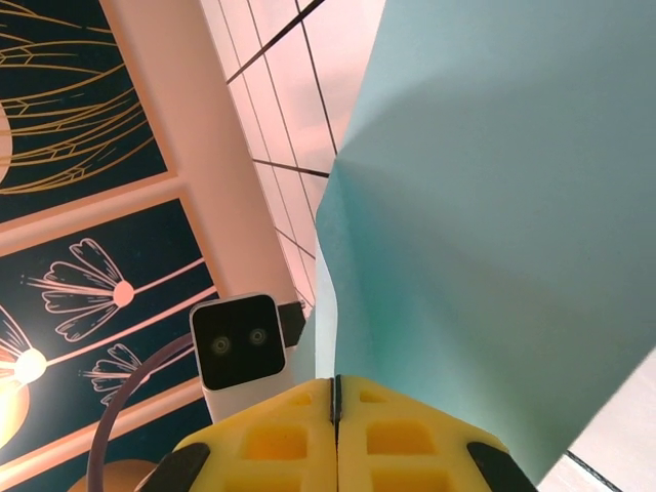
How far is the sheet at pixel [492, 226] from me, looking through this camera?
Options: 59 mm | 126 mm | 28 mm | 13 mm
126 mm

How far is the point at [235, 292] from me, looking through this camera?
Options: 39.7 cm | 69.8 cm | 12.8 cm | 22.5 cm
69.8 cm

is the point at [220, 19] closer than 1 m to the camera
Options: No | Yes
Yes

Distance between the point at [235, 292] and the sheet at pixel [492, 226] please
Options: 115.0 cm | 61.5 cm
61.5 cm

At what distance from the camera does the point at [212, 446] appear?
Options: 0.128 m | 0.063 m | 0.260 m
0.063 m

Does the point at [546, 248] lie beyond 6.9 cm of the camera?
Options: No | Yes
Yes

